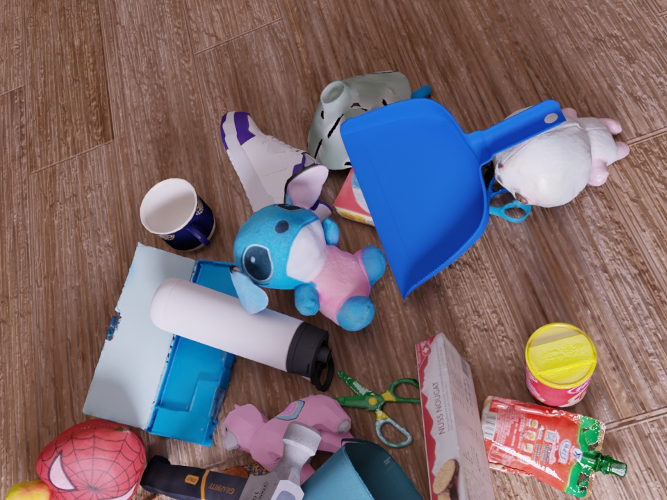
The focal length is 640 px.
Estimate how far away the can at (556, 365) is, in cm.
68.1
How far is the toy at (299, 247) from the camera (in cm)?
79.5
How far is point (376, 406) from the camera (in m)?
0.769
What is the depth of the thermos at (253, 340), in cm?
79.8
